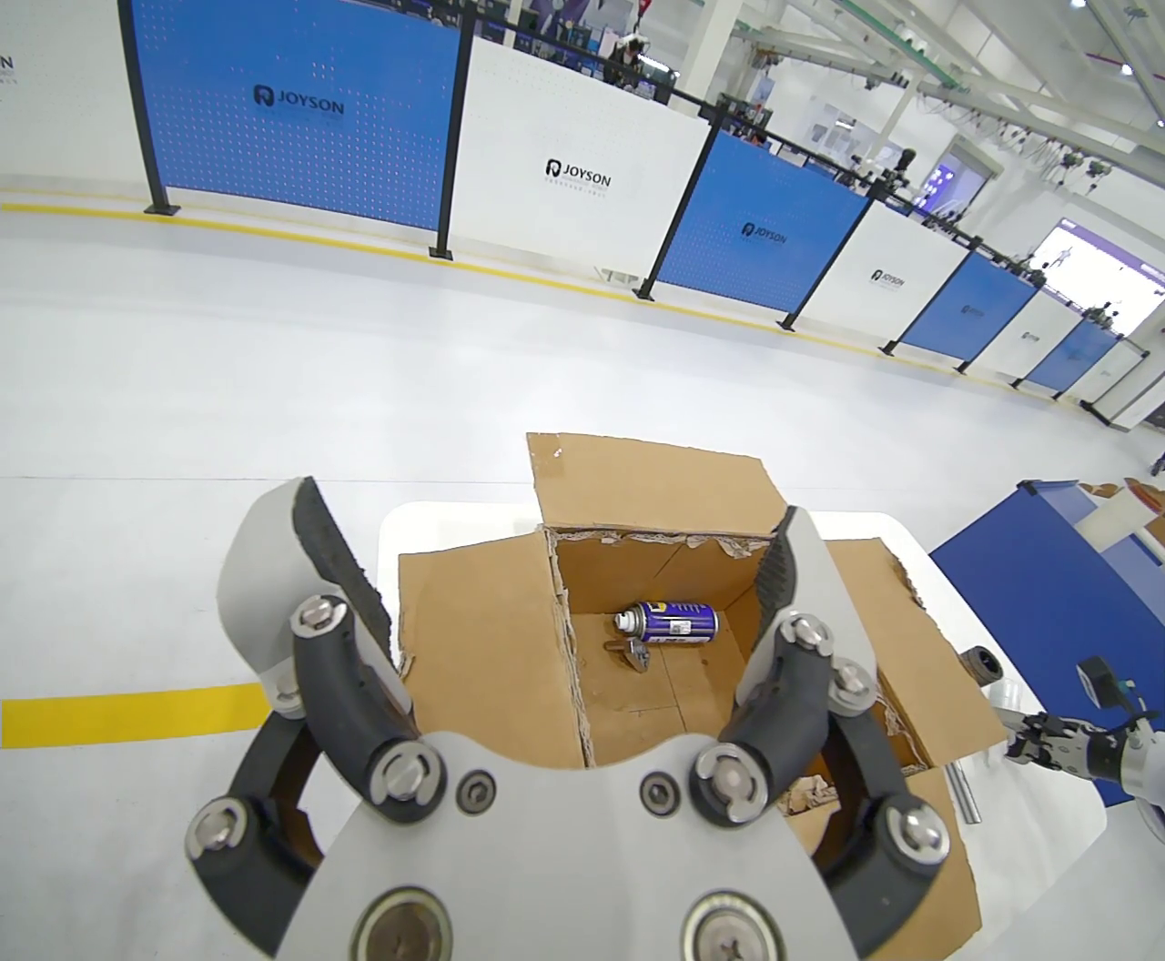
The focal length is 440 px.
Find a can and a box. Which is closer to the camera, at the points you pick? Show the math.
Can: at (653, 622), depth ≈ 47.7 cm
Box: at (507, 629), depth ≈ 31.4 cm
Depths: 31.4 < 47.7
Closer to the camera: box
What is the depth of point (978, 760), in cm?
54.2
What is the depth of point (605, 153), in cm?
249.3
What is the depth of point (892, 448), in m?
2.921
